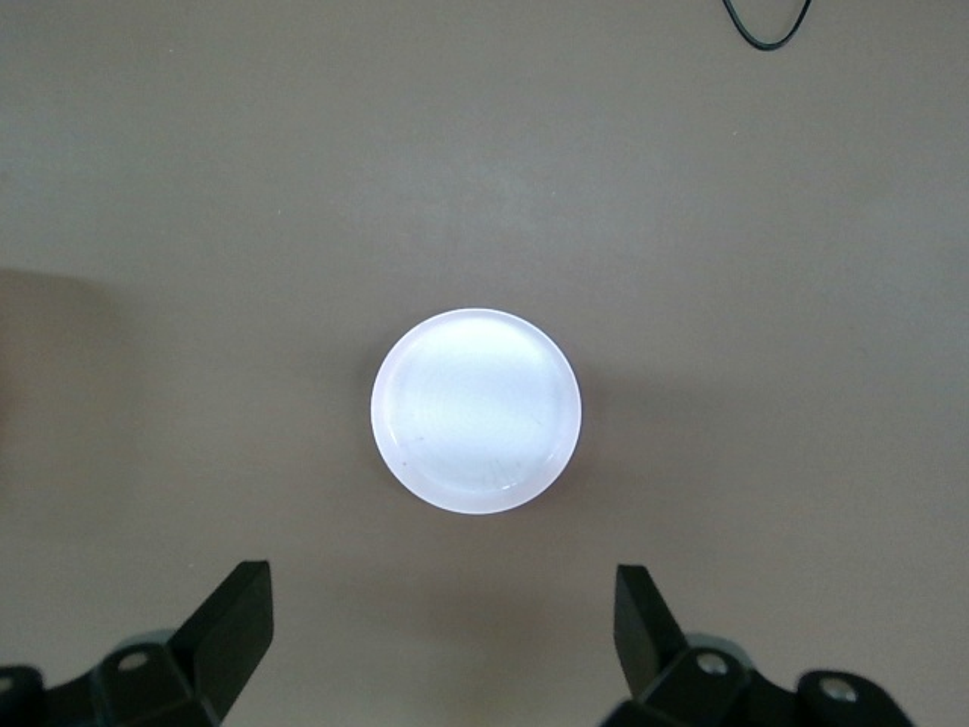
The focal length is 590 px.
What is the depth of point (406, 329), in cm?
52.9
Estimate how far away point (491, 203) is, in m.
0.511
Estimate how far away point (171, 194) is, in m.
0.520
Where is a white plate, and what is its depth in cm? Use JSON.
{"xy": [476, 405], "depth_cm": 53.3}
